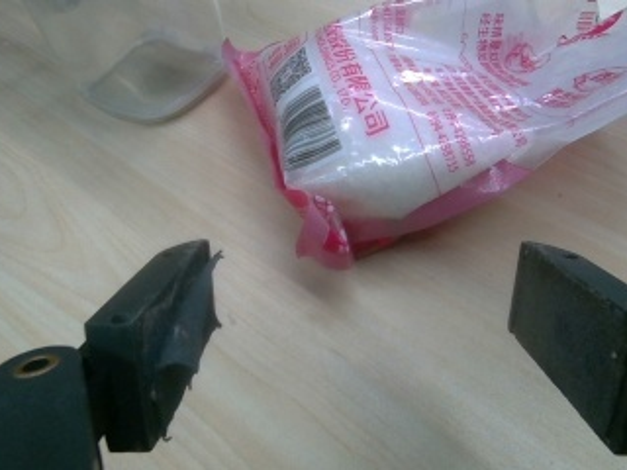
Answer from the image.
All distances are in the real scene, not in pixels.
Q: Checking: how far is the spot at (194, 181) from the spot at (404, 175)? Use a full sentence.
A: The distance separating the spot at (194, 181) and the spot at (404, 175) is roughly 10.5 centimetres.
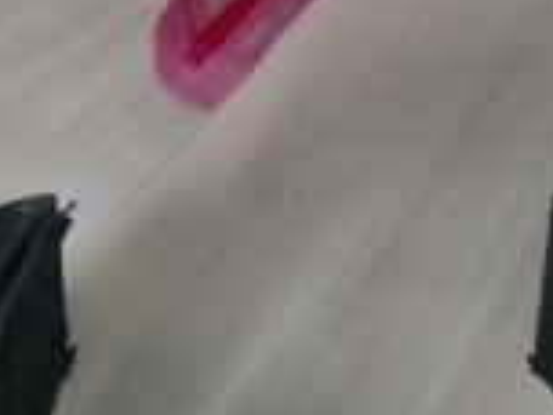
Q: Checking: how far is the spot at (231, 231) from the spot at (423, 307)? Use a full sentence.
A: The distance separating the spot at (231, 231) and the spot at (423, 307) is roughly 4.4 centimetres.
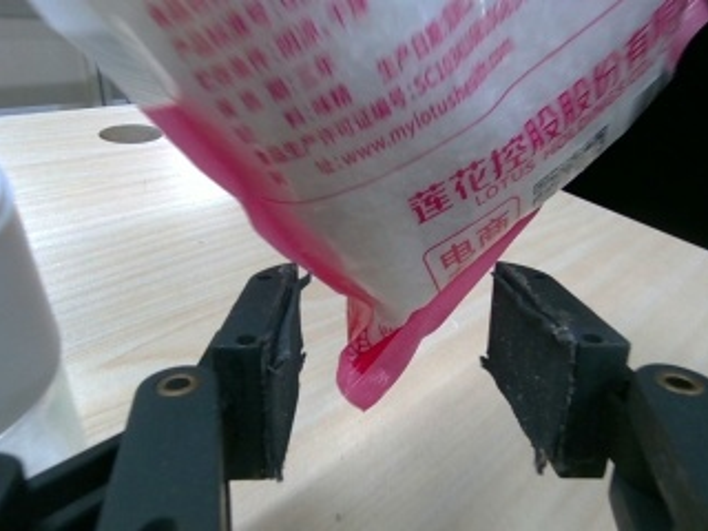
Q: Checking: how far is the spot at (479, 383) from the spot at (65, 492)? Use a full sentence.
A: The distance separating the spot at (479, 383) and the spot at (65, 492) is roughly 17.2 centimetres.
